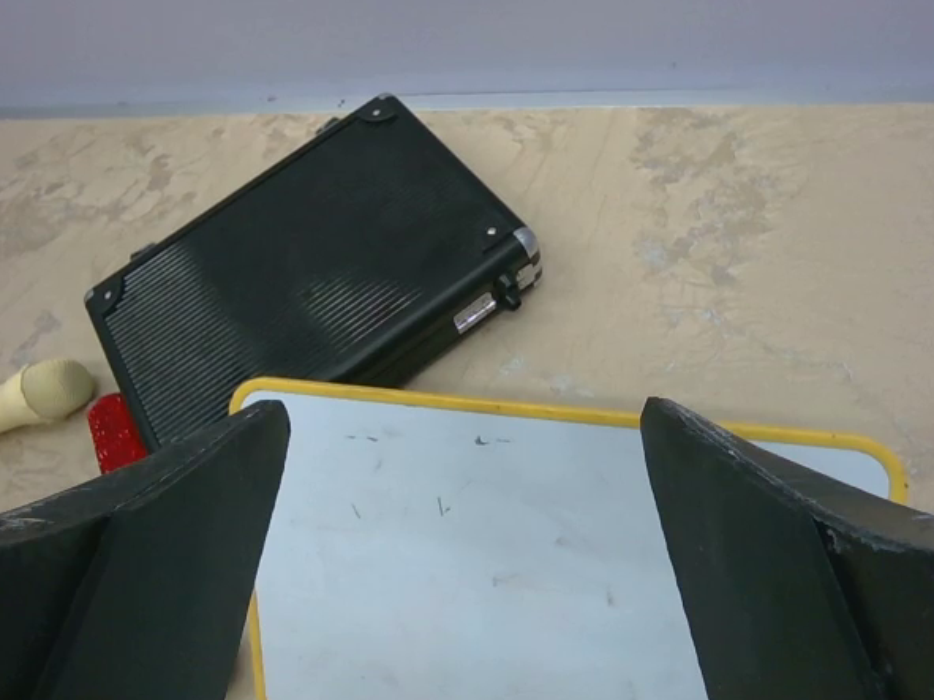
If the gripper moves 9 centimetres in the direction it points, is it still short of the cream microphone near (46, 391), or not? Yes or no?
yes

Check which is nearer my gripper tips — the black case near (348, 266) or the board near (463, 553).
board

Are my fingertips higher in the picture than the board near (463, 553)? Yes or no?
yes

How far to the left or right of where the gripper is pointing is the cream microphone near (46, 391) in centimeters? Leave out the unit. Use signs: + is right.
-31.8

